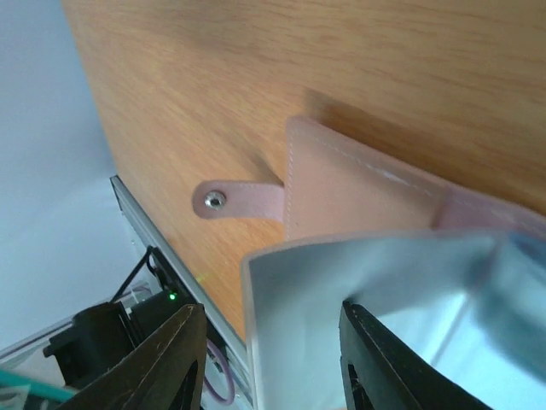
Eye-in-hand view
Input: What's the range from the camera to the point at 442,248?
Output: ~8.4 cm
Input: Which is the far one, the point at 514,239 or the point at 119,73?
Output: the point at 119,73
Input: How far away from the viewer does the point at 479,330 sit?
Output: ~9.1 cm
Input: distance camera the point at 43,296
Output: ~65.9 cm
